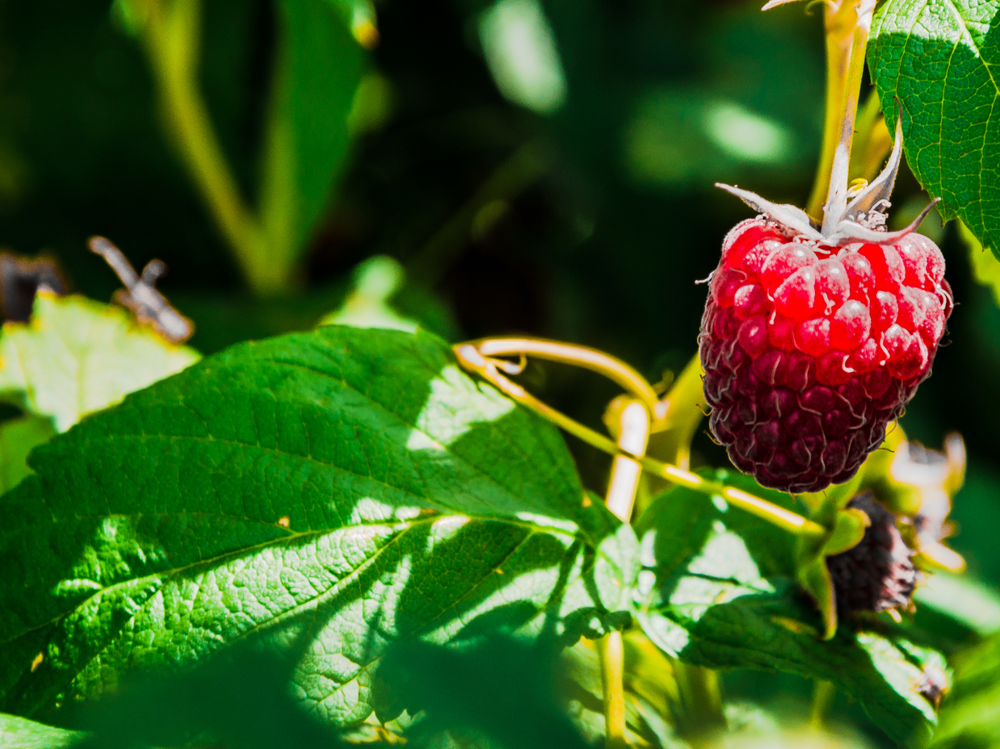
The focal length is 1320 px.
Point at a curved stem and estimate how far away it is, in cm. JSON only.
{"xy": [646, 463], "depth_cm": 10.8}
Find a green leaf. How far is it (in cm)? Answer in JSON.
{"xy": [279, 531], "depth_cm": 10.1}
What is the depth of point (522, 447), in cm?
11.1
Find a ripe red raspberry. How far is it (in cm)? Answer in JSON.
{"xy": [817, 337], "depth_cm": 9.4}
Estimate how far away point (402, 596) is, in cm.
10.0
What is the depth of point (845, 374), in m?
0.095
